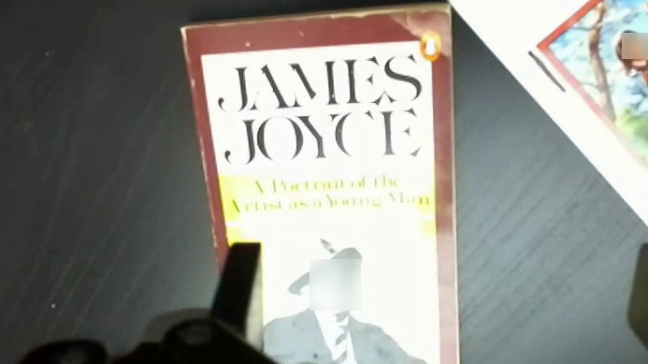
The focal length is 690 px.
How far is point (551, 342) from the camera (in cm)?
31.9
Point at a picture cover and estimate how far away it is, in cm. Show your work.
Pixel: (322, 89)
Edge pixels: (211, 214), (453, 208)
Span in pixels = sqrt((453 - 211)**2 + (214 - 208)**2) = 242 px
True span ~ 10.7 cm
Distance = focal length * true span / span in pixels = 690 * 10.7 / 242 = 30.5 cm
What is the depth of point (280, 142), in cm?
29.4
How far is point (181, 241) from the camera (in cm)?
31.9
